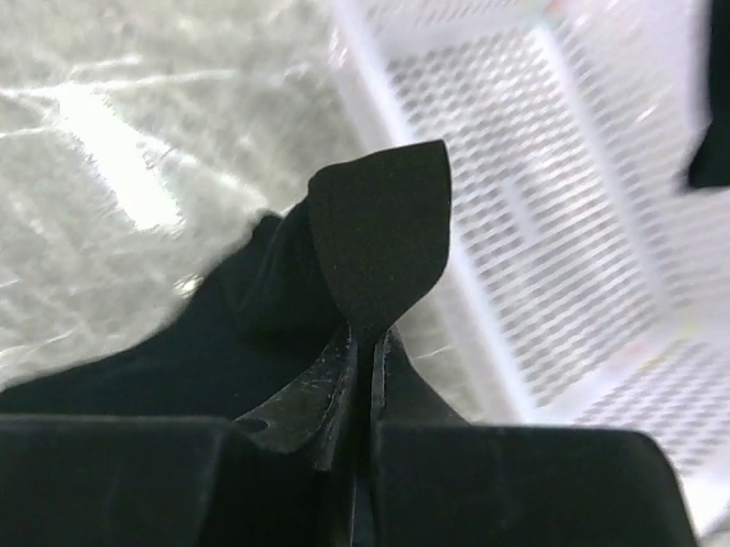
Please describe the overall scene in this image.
A dark gripper at the bottom of the view is pinching a piece of black fabric, part of which trails off to the left. To the right is a white plastic basket with perforated sides, and another dark item is partly visible at the upper right edge. The surface beneath is greyish with pale streaks and a bright reflection.
the depth at pixel x=157, y=43, in inches?
That's 11.1 in.
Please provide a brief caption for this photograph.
Gripper holding black fabric beside a basket
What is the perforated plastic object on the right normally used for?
Holding or carrying items
Need to know if pixel x=673, y=145 is further from the camera than the point at x=378, y=223. Answer yes or no.
Yes
depth from camera for pixel x=669, y=358
I need it in inches.
I'd say 13.9 in.
